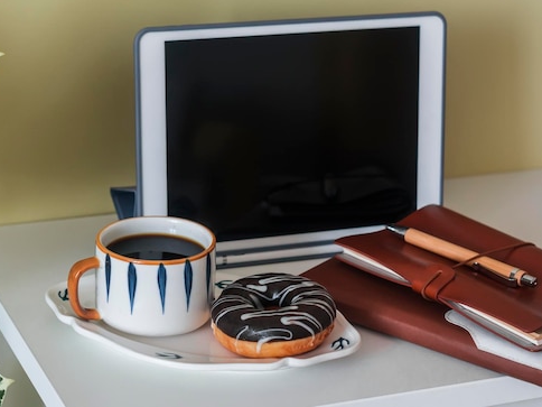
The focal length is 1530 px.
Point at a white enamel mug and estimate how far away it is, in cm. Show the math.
Position in the image: (149, 278)
Endpoints: (68, 289), (214, 270)
Span in pixels = sqrt((214 - 68)**2 + (289 - 270)**2) = 147 px
Real span ~ 10.7 cm
Distance = focal length * real span / span in pixels = 1530 * 10.7 / 147 = 111.4 cm
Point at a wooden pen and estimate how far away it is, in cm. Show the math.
Position in the image: (466, 257)
Endpoints: (388, 225), (535, 285)
Span in pixels = sqrt((535 - 388)**2 + (285 - 225)**2) = 159 px
Real span ~ 12.1 cm
Distance = focal length * real span / span in pixels = 1530 * 12.1 / 159 = 116.4 cm
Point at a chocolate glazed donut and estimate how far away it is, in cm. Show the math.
Position in the image: (272, 315)
Endpoints: (212, 318), (335, 311)
Span in pixels = sqrt((335 - 212)**2 + (318 - 311)**2) = 123 px
Real span ~ 8.8 cm
Distance = focal length * real span / span in pixels = 1530 * 8.8 / 123 = 109.5 cm
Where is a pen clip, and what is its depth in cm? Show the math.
Position in the image: (494, 275)
Endpoints: (470, 264), (517, 286)
Span in pixels = sqrt((517 - 470)**2 + (286 - 264)**2) = 52 px
Real span ~ 3.9 cm
Distance = focal length * real span / span in pixels = 1530 * 3.9 / 52 = 114.8 cm
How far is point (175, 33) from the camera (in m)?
1.213
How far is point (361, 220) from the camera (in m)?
1.295
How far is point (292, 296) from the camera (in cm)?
111.4
